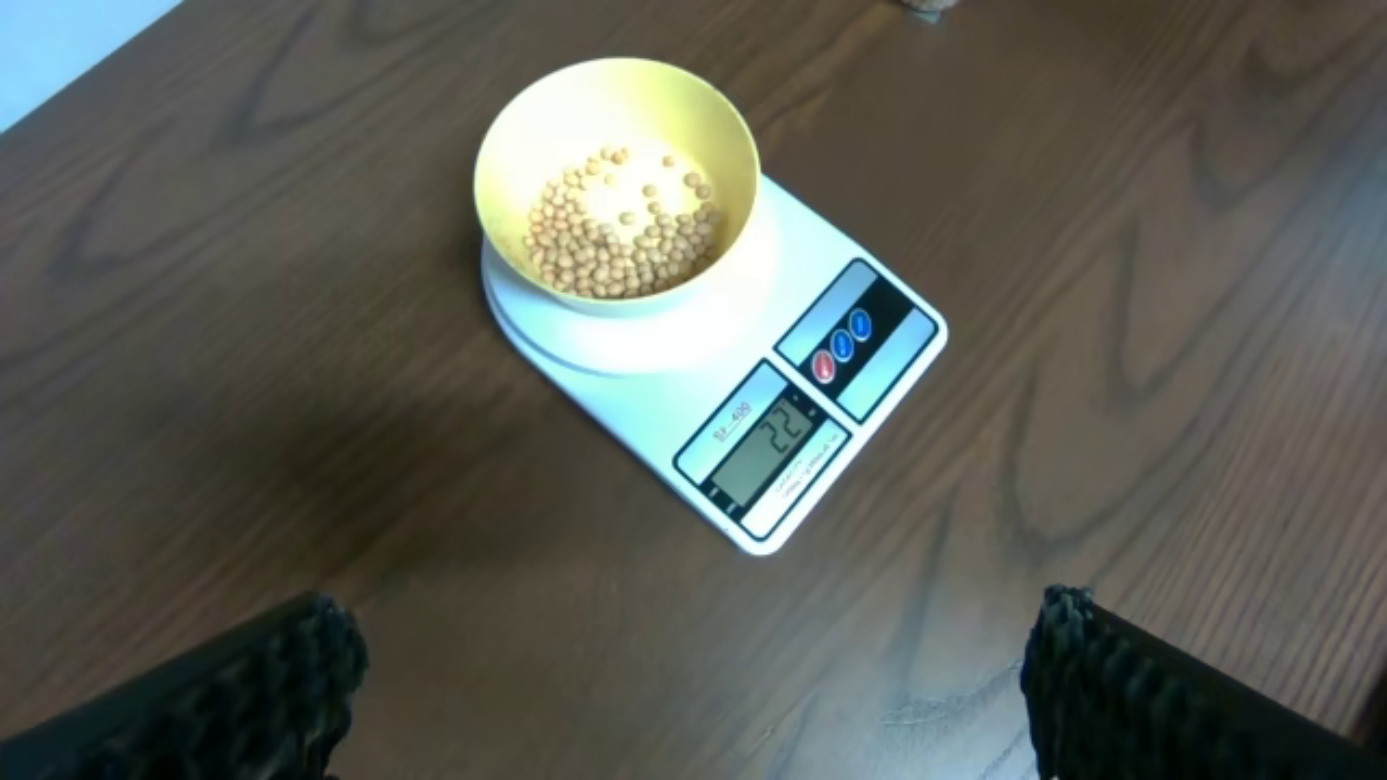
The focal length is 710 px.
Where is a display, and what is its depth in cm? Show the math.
Position in the image: (763, 451)
Edges: (727, 493), (798, 411)
Apparent span = √((798 - 727)² + (493 - 411)²) = 108 px
Actual span ≈ 5.1 cm
Distance from the camera = focal length × actual span / apparent span = 710 × 5.1 / 108 = 33.5 cm
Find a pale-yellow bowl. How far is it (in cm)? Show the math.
Position in the image: (610, 100)
Edges: (475, 187), (757, 187)
Apparent span = 757 - 475 = 282 px
Actual span ≈ 11.9 cm
Distance from the camera = focal length × actual span / apparent span = 710 × 11.9 / 282 = 30.0 cm
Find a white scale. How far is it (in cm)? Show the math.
Position in the image: (744, 386)
Edges: (605, 426), (797, 202)
Apparent span = √((797 - 605)² + (426 - 202)²) = 295 px
Actual span ≈ 15.0 cm
Distance from the camera = focal length × actual span / apparent span = 710 × 15.0 / 295 = 36.1 cm
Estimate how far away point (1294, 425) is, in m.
0.351
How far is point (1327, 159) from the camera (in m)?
0.404
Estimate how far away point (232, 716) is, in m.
0.070
